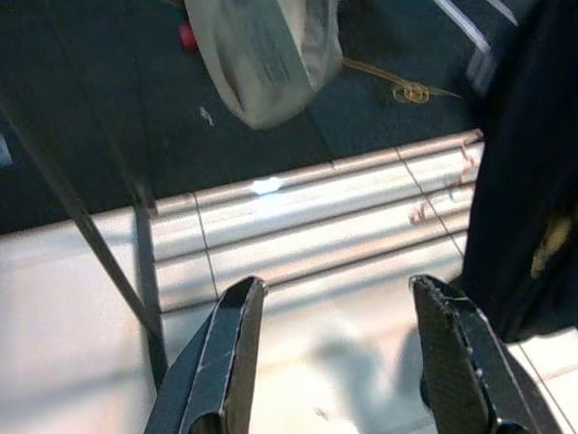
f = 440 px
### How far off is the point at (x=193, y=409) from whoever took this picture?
6.9 centimeters

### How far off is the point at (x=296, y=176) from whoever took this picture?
112.4 centimeters

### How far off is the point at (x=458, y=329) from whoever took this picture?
8.3 centimeters

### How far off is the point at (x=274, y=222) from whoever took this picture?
103.9 centimeters

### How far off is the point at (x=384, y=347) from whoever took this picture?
88.3 centimeters

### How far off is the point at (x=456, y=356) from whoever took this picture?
8.2 centimeters

